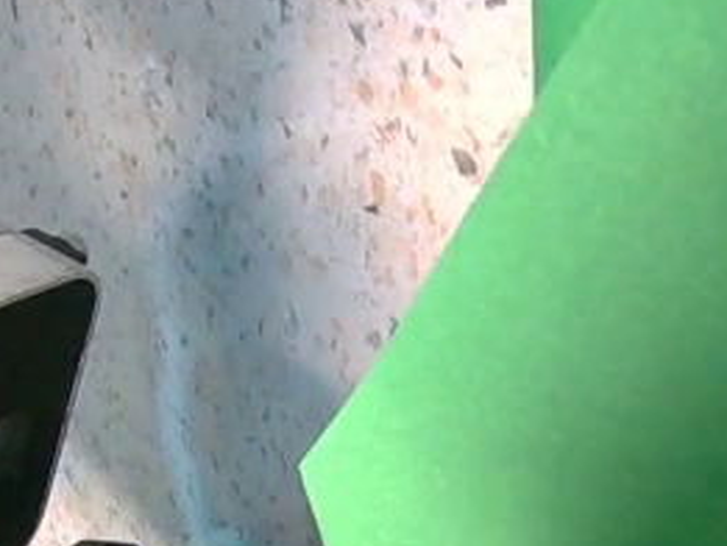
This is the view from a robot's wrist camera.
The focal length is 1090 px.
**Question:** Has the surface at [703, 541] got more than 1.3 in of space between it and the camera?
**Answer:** yes

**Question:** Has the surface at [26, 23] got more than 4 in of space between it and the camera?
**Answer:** yes

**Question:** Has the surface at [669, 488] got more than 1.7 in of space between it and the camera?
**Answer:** yes

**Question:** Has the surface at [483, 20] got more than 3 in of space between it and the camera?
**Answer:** yes

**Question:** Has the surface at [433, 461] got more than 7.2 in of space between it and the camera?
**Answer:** no

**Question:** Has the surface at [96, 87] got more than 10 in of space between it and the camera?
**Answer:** no

